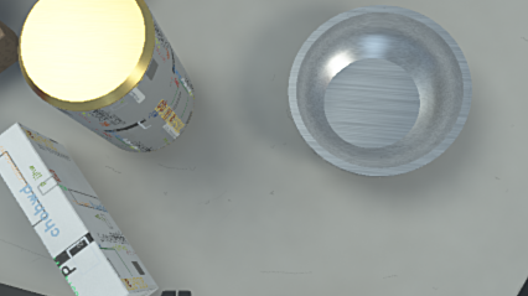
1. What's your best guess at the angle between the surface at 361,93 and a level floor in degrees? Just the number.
0
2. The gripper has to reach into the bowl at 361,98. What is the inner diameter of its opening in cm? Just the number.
9.8
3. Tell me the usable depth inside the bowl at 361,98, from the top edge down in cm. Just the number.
2.8
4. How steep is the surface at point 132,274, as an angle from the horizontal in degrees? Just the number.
90
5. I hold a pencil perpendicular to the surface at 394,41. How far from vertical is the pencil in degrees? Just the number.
44
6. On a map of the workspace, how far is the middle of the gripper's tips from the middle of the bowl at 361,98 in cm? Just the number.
14.0
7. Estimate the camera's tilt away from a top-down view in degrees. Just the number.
13
